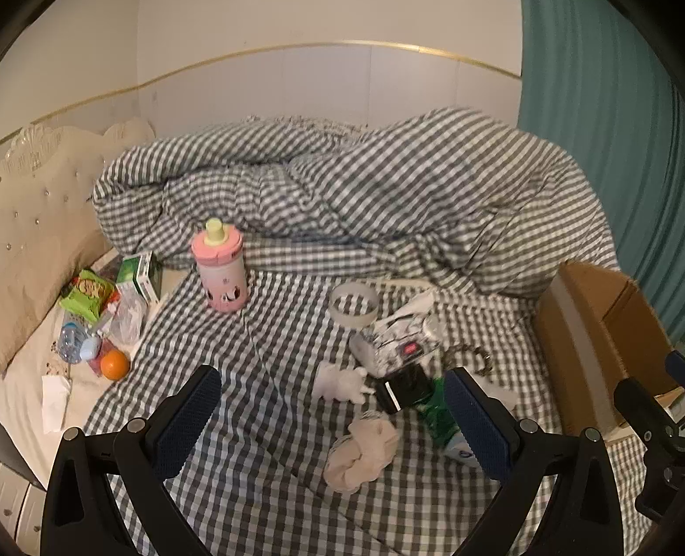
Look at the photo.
The distance separating the surface at (301, 256) and the surface at (260, 95) is roughly 1.039 m.
The picture puts the surface at (204, 93) at a depth of 1.015 m.
Measured point to point, the surface at (333, 194) and the surface at (527, 247) are 0.357 m apart.
Between the surface at (260, 95) and the surface at (490, 279), the nearer to the camera turns out to be the surface at (490, 279).
From the viewpoint of this photo, the surface at (306, 502) is 0.205 m away.
The camera sees the surface at (301, 256) at a depth of 0.488 m.
